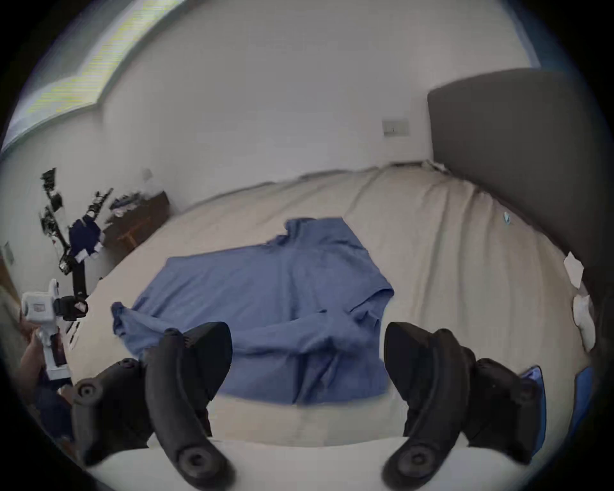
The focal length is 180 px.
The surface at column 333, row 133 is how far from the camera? 98.6 centimeters
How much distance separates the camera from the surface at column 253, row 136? 105.1 centimeters
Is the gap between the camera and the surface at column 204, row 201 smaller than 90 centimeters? no
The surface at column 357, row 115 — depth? 89.4 centimeters
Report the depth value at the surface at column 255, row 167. 118.3 centimeters
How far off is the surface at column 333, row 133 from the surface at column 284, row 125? 31.1 centimeters
